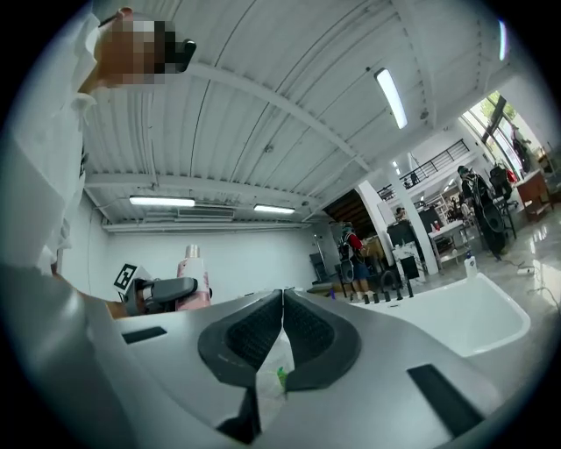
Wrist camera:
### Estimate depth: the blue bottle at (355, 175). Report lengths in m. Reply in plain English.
The camera can't see the blue bottle from here.

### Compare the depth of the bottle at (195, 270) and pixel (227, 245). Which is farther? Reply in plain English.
Looking at the bottle at (195, 270) and pixel (227, 245), the one further back is pixel (227, 245).

